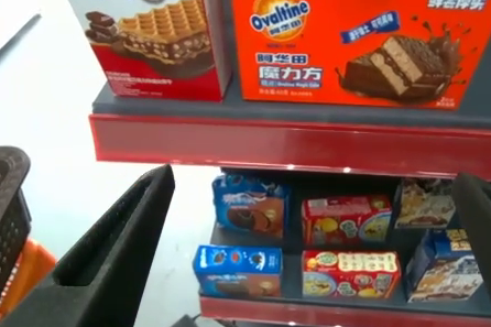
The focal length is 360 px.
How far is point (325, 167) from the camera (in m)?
0.286
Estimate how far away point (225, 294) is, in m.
0.599
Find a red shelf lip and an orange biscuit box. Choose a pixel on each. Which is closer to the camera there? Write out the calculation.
Red shelf lip: pixel (432, 152), depth: about 27.5 cm
Orange biscuit box: pixel (353, 52), depth: about 24.8 cm
Compare the depths: 24.8 < 27.5
Closer: orange biscuit box
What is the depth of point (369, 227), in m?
0.621
